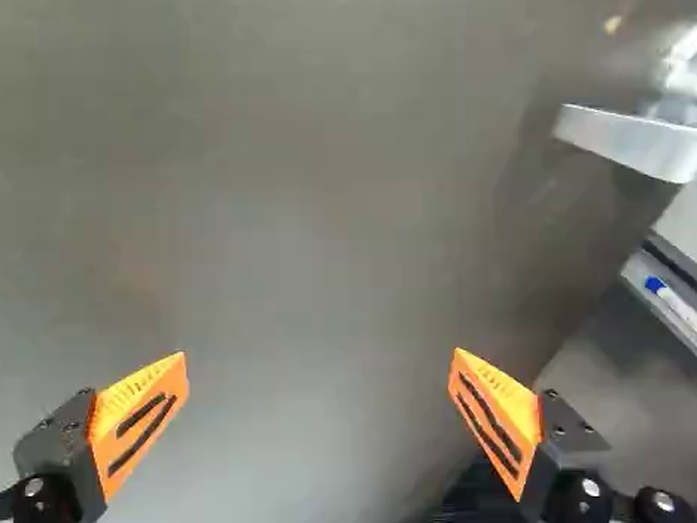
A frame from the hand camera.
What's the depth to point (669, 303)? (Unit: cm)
It's roughly 59.2 centimetres from the lens.
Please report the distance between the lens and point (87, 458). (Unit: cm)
About 10.3 centimetres from the camera.
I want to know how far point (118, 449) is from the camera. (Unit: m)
Roughly 0.121 metres.
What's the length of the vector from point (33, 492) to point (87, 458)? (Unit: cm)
The distance is about 1.6 centimetres.
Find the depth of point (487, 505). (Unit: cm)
That's 96.0 centimetres.
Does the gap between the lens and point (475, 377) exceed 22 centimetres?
No.
